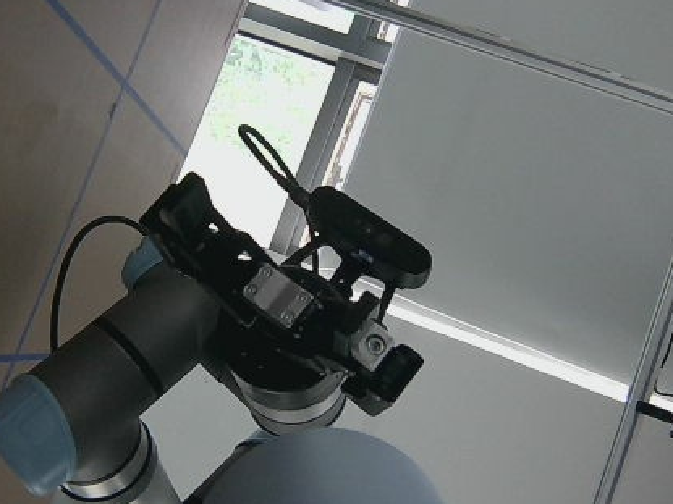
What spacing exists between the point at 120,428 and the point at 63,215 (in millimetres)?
543

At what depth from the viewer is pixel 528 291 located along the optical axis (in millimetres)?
2609

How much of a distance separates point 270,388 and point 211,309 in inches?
2.96

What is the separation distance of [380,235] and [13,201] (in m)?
0.547

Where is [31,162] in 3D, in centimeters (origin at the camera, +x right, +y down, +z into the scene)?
(-34.7, -10.2, 83.9)

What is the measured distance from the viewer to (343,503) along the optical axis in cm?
15.4

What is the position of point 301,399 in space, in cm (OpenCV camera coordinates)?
(-2.4, 10.1, 51.3)

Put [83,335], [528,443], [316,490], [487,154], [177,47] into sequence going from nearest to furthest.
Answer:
[316,490]
[83,335]
[177,47]
[528,443]
[487,154]

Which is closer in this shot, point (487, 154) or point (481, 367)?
point (481, 367)

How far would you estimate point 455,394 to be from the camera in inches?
94.83

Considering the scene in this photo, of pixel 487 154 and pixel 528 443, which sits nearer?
pixel 528 443

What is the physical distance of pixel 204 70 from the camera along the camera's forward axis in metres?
1.324

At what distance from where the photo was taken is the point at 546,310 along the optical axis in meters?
2.604

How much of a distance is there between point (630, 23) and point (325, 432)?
2.877 metres

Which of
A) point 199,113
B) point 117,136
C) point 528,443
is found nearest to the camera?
point 117,136

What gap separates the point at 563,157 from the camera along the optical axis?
2.628m

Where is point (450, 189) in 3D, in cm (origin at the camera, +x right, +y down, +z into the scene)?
(39.4, -21.6, 263.5)

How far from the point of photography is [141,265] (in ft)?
1.803

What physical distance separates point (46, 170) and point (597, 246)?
2.127m

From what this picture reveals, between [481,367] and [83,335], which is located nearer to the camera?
[83,335]

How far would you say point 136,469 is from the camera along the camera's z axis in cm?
53.3

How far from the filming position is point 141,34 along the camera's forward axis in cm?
100.8

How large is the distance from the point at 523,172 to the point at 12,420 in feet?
7.746
